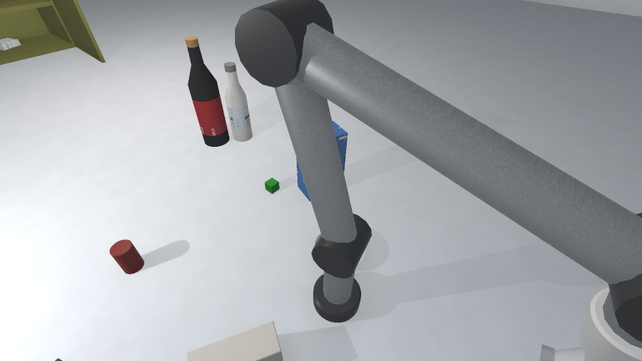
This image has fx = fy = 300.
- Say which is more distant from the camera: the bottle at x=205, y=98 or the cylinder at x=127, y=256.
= bottle
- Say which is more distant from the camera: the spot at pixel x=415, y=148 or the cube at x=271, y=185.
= cube at x=271, y=185
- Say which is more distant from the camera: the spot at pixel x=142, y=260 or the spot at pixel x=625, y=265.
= spot at pixel x=142, y=260
